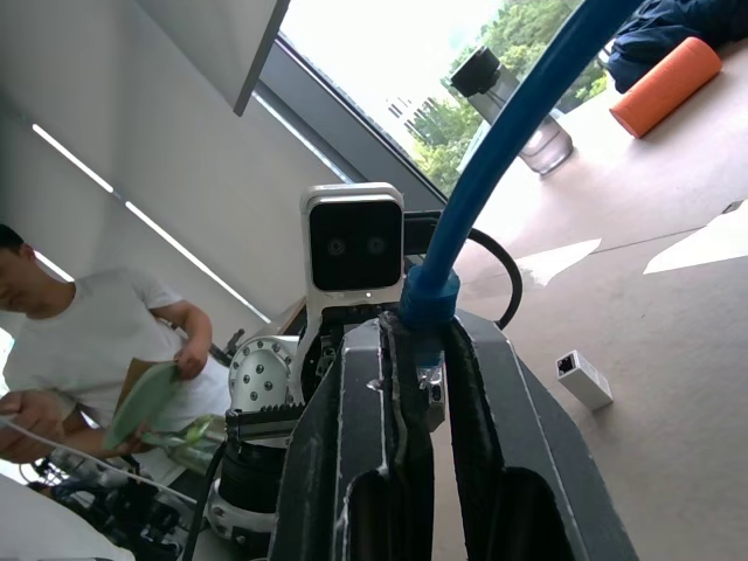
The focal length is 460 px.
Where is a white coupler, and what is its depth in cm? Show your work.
Position in the image: (581, 378)
Opposite edges: (560, 359), (608, 404)
Span in pixels = sqrt((608 - 560)^2 + (404 - 359)^2) = 66 px
Actual span ≈ 3.9 cm
Depth = focal length * actual span / span in pixels = 460 * 3.9 / 66 = 27.2 cm
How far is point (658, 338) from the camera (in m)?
0.284
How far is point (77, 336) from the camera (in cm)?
116.1
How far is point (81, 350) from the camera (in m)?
1.160
